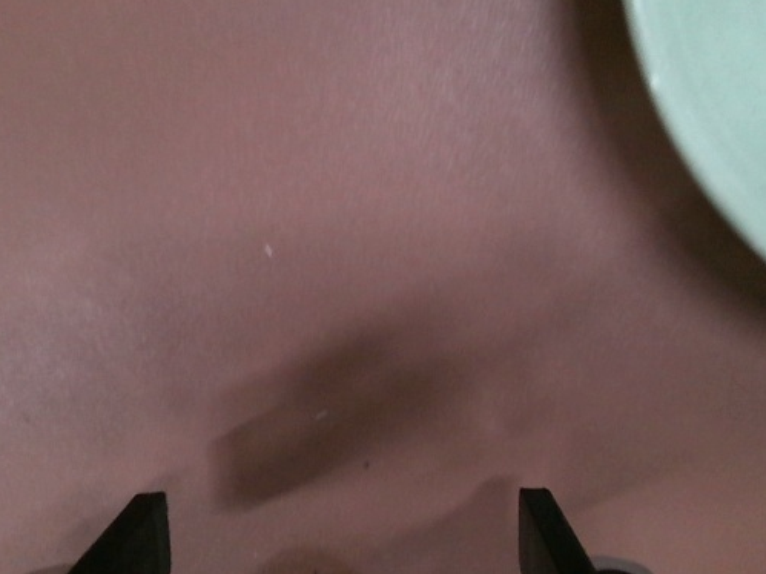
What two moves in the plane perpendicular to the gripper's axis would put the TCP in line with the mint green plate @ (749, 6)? right: 96 millimetres, up: 127 millimetres
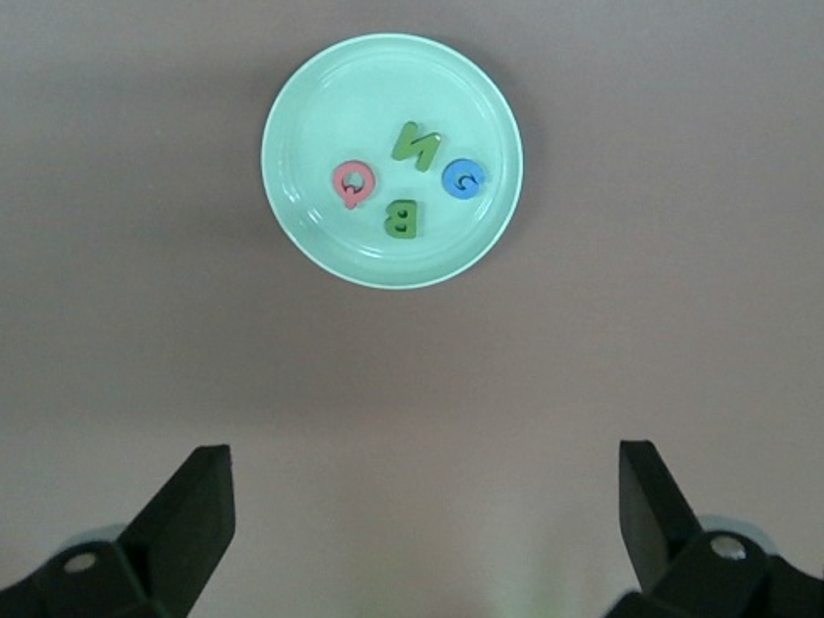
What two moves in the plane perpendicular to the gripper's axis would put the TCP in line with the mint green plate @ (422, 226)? left: 24 millimetres, up: 8 millimetres
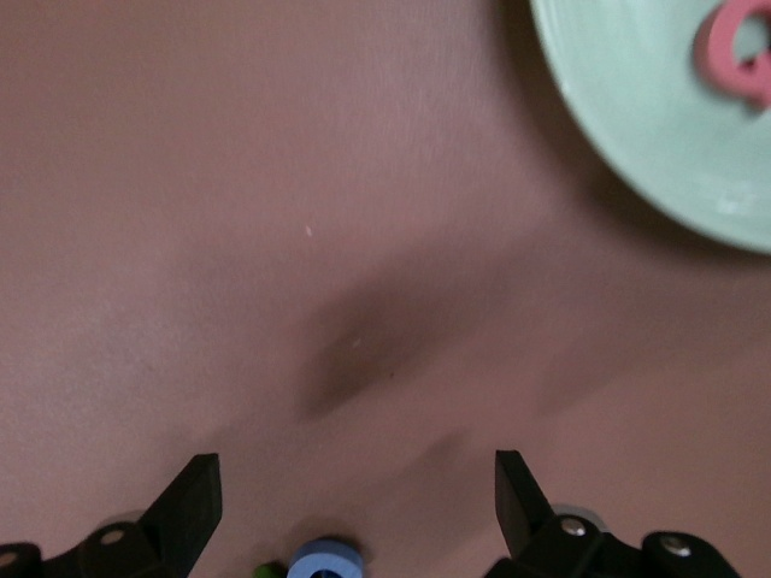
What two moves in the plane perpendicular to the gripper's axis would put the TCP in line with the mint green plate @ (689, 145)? right: 115 millimetres, up: 110 millimetres
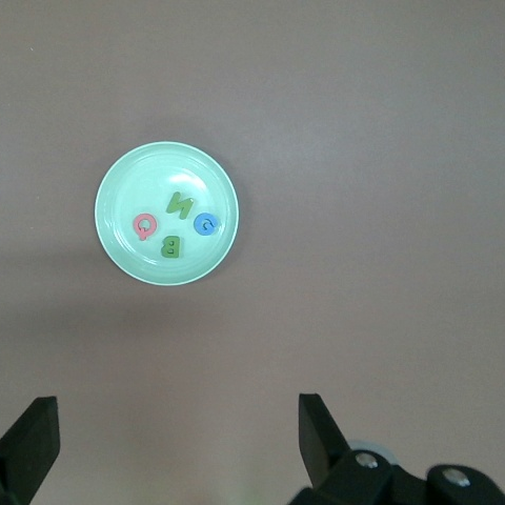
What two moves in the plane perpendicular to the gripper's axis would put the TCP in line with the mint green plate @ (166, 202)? left: 40 millimetres, up: 84 millimetres
